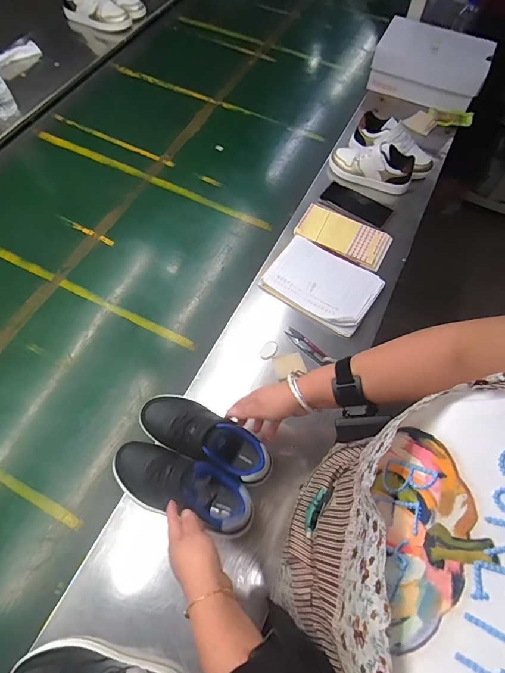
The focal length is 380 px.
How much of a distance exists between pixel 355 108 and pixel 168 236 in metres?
0.680

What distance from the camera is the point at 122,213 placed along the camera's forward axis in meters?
0.906

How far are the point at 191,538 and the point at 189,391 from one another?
27.8 cm

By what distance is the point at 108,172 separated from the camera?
38.34 inches

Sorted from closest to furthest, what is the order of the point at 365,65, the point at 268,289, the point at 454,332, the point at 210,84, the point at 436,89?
1. the point at 454,332
2. the point at 268,289
3. the point at 436,89
4. the point at 365,65
5. the point at 210,84

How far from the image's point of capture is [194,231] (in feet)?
2.852

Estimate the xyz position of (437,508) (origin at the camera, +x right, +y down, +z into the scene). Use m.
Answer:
(0.107, 0.100, 0.221)

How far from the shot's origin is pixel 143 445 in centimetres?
59.2

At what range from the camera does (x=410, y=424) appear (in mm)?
267

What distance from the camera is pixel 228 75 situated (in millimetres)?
1284

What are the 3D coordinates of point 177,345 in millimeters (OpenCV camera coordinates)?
(-145, 17, 738)

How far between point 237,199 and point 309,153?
0.794 ft

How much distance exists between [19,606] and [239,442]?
0.387 meters

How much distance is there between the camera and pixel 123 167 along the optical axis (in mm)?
954

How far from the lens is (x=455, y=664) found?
18.0 cm

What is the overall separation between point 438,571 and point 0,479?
67.1cm

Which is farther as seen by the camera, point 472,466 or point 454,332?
point 454,332

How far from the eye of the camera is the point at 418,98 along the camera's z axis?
1044 mm

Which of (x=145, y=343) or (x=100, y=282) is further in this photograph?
(x=100, y=282)

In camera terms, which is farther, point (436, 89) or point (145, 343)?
point (436, 89)

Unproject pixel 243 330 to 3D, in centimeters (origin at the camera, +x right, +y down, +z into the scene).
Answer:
(-1.7, -1.2, 72.9)

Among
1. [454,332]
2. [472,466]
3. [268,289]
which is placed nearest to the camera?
[472,466]

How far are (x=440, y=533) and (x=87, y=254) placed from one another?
32.76 inches
